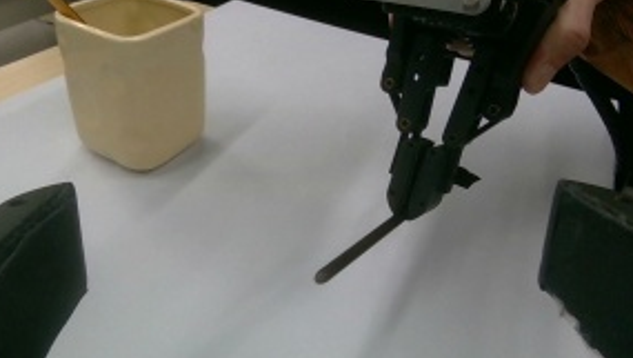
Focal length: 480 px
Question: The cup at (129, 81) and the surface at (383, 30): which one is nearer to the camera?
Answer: cup at (129, 81)

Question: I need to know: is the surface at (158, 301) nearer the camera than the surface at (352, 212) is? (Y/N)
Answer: Y

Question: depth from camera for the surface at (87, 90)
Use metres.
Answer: 0.316

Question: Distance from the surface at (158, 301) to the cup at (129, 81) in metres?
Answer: 0.141

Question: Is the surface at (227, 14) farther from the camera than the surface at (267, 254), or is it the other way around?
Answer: surface at (227, 14)

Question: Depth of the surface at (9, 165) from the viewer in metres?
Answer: 0.341

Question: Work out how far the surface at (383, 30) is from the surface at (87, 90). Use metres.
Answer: 0.813

